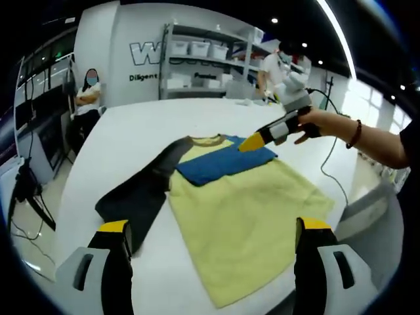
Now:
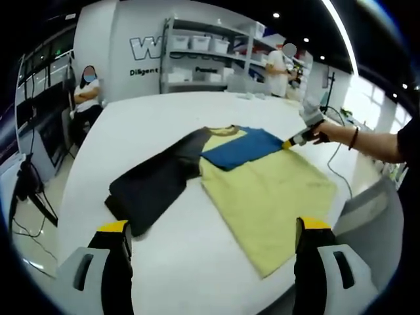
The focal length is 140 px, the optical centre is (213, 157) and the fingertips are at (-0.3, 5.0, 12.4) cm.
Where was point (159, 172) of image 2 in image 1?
[144, 183]
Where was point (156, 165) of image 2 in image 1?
[144, 176]
